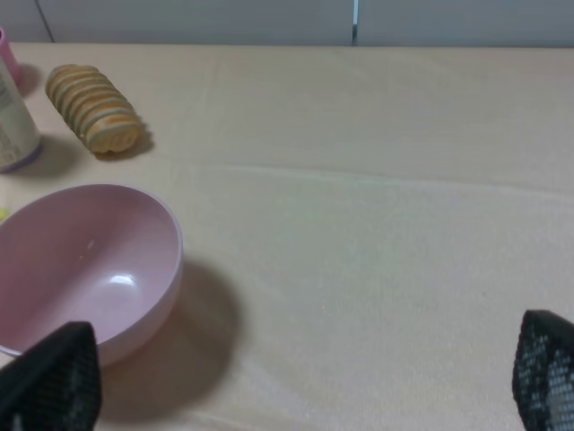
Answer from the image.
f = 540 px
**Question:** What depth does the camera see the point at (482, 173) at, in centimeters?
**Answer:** ~51.1 cm

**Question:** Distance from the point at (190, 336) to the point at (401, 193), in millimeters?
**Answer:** ~226 mm

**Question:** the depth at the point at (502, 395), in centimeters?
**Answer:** ~36.4 cm

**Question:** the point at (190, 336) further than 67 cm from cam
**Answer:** no

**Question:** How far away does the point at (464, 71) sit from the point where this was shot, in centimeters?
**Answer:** ~62.2 cm

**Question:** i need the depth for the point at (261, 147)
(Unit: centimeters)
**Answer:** ~55.3 cm

